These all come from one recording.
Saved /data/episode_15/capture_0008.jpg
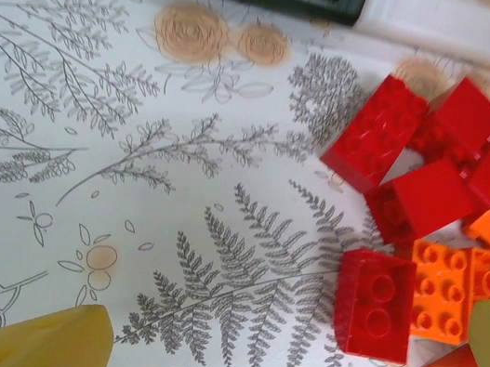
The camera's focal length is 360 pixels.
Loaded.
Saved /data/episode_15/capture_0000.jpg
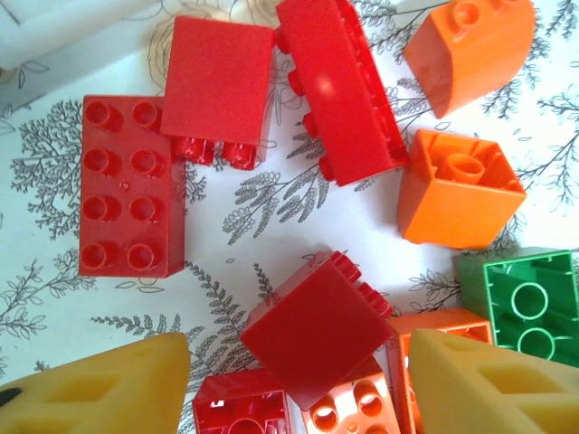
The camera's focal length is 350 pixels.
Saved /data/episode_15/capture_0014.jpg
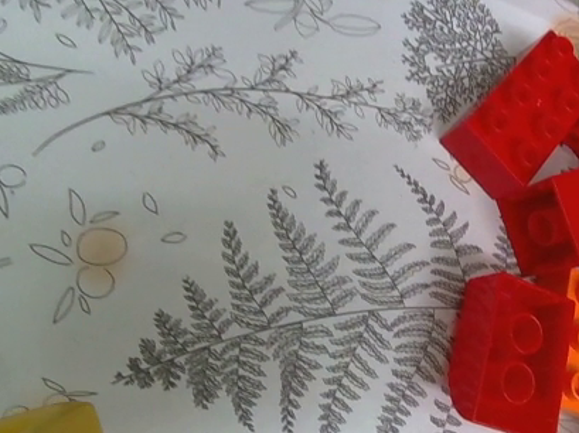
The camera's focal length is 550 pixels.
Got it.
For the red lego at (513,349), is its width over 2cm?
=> Yes.
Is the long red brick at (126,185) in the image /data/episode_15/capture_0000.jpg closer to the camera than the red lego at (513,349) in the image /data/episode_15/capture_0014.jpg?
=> Yes.
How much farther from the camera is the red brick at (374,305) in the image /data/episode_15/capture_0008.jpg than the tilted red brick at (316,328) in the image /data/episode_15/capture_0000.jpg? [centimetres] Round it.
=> 6
